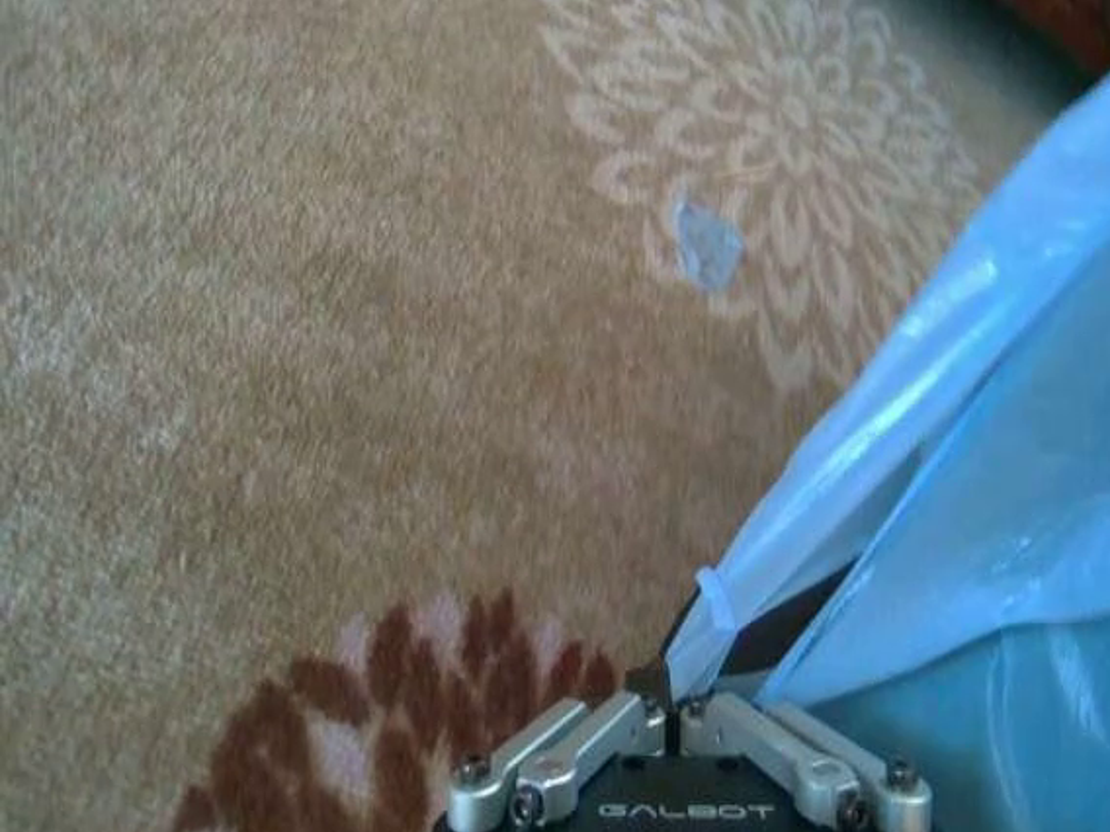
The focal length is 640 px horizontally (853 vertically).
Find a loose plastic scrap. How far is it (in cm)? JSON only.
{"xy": [706, 241], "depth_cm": 44.0}
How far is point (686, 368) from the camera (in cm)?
39.3
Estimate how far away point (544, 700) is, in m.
0.289
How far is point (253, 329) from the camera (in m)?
0.297
